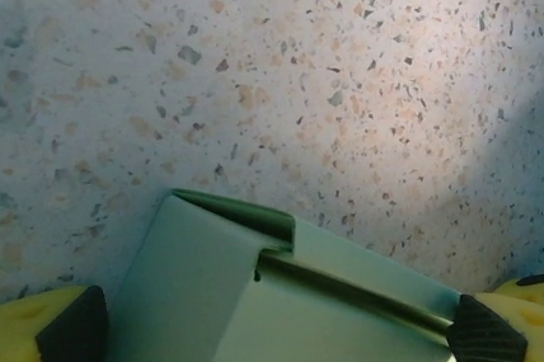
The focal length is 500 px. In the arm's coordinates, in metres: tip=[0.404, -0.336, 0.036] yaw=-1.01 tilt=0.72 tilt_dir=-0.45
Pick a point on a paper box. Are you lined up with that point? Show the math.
Paper box: at (226, 349)
Spot straight below the gripper: (282, 315)
Error right in the picture ≈ -0.022 m
Error up in the picture ≈ 0.009 m (as if seen from straight overhead; perspective puts the point's pixel below the landing spot)
Picture right, in the arm's axes = (cos(yaw), sin(yaw)) = (cos(-1.01), sin(-1.01)) = (0.532, -0.847)
Picture up, in the arm's axes = (-sin(yaw), cos(yaw)) = (0.847, 0.532)
Move = error right × picture right + error up × picture up = -0.022 × (0.532, -0.847) + 0.009 × (0.847, 0.532) = (-0.004, 0.023) m
Goal = tip + move = (0.404, -0.336) + (-0.004, 0.023) = (0.400, -0.313) m
Length of the move = √((-0.004)² + 0.023²) = 0.023 m
Lined up (within 0.02 m)? 0.023 ≥ 0.02, so no
